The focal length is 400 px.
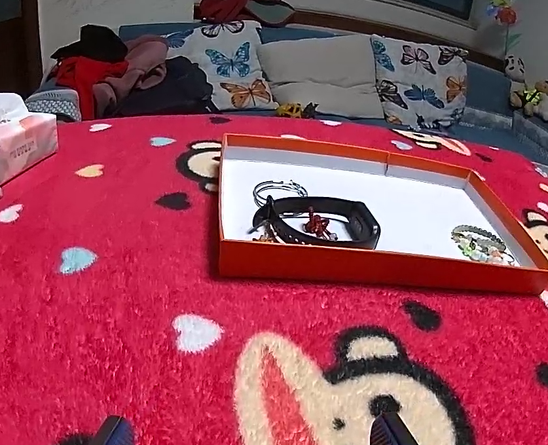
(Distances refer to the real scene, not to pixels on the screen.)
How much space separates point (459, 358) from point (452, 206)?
0.229 meters

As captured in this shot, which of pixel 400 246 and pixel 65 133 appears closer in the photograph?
pixel 400 246

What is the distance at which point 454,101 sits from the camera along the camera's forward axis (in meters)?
2.004

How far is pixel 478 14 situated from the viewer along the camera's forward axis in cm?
259.9

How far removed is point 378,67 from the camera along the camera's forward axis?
189.6cm

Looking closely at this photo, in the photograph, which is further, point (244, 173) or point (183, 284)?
point (244, 173)

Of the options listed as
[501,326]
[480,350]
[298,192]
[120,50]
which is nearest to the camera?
[480,350]

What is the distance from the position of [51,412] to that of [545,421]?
0.301 m

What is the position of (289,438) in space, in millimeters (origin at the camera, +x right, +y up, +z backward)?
(9, -105, -178)

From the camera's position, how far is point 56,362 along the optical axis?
0.647ft

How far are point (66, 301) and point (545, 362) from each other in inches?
13.86

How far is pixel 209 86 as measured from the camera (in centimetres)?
154.5

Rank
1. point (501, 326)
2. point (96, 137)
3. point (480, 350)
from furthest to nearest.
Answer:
point (96, 137) → point (501, 326) → point (480, 350)

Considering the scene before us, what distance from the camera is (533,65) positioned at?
210.4 cm

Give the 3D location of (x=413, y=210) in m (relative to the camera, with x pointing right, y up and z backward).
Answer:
(0.141, 0.017, -0.396)

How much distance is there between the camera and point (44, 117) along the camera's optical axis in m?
0.411

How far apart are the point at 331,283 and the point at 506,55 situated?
2.849m

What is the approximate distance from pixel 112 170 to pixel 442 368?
14.22 inches

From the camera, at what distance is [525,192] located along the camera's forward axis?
1.678 ft

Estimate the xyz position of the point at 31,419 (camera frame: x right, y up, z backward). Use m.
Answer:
(-0.128, -0.097, -0.164)

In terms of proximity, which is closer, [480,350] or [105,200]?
[480,350]

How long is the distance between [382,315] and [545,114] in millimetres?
2371

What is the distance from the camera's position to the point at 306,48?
180.0 centimetres
